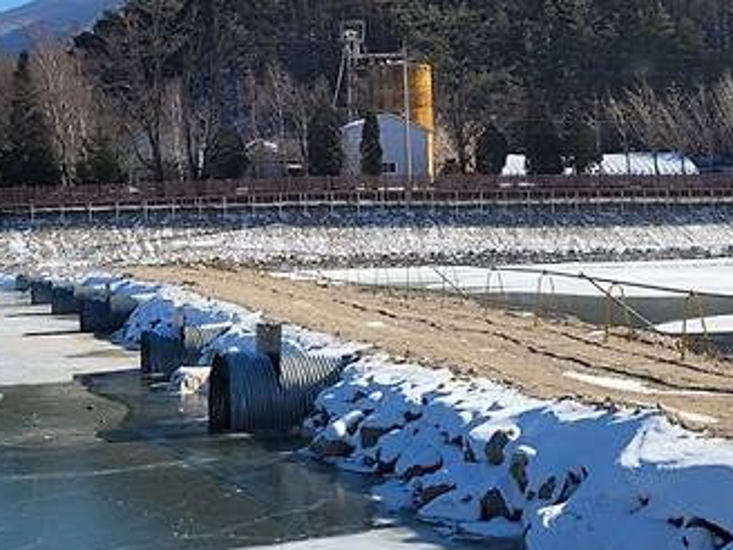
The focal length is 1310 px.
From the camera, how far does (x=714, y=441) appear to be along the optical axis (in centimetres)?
1071

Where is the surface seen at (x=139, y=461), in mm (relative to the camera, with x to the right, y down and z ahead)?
(-2524, 2074, 14672)

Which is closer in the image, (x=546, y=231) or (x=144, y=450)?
(x=144, y=450)

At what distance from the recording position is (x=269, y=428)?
16850mm

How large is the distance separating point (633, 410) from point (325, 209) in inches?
2232

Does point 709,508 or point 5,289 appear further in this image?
point 5,289

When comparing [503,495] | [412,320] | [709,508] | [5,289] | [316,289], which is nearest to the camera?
[709,508]

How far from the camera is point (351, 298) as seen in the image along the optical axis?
109 feet

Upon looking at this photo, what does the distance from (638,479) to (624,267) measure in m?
49.0

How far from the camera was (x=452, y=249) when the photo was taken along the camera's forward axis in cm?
6701

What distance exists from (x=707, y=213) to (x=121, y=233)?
33.5 metres

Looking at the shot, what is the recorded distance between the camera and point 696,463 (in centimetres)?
967

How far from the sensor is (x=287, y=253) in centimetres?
6346

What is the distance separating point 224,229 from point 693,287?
28809 mm

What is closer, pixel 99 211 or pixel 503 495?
pixel 503 495

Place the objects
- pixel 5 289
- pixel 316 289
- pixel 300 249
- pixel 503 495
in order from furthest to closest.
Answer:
pixel 300 249
pixel 5 289
pixel 316 289
pixel 503 495

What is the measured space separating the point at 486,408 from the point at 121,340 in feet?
54.3

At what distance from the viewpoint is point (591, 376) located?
16948mm

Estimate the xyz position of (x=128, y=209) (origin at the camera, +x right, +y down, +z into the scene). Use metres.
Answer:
(-12.13, -3.37, 66.70)

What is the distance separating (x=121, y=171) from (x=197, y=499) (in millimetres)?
68099

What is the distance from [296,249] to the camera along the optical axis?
2531 inches

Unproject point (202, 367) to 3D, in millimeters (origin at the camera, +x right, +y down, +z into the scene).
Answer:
(-2645, 1490, 21165)

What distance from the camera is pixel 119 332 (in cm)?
3004
